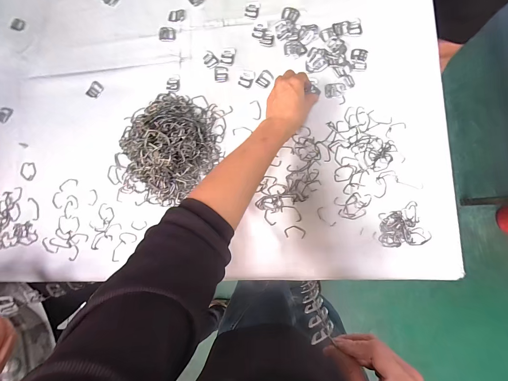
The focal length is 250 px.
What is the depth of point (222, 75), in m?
0.476
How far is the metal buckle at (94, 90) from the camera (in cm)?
50.6
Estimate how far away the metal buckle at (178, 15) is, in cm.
50.4
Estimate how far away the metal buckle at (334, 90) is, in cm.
45.3
